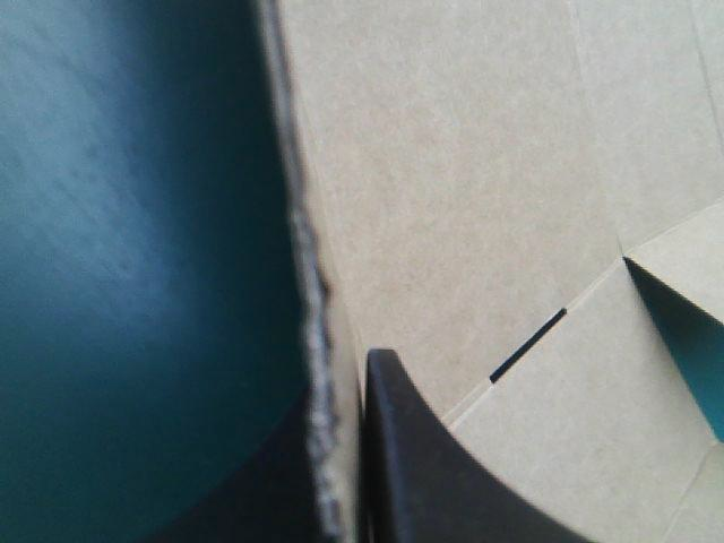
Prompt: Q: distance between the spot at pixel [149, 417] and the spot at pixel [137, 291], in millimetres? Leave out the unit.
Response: 47

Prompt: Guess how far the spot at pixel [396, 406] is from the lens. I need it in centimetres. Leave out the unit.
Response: 9.1

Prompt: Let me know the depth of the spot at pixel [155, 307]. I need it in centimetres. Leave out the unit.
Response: 21.1

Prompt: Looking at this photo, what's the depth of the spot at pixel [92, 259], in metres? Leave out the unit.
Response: 0.207

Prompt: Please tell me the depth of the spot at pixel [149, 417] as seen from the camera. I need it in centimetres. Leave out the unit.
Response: 20.6

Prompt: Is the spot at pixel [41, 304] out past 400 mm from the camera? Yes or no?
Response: no

